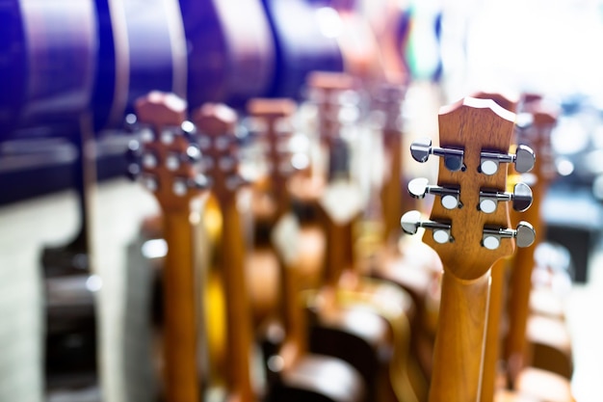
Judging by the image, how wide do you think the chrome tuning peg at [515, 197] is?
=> 19 millimetres
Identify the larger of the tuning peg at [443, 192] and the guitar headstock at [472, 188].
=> the guitar headstock
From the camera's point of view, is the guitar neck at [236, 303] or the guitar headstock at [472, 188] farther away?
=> the guitar neck
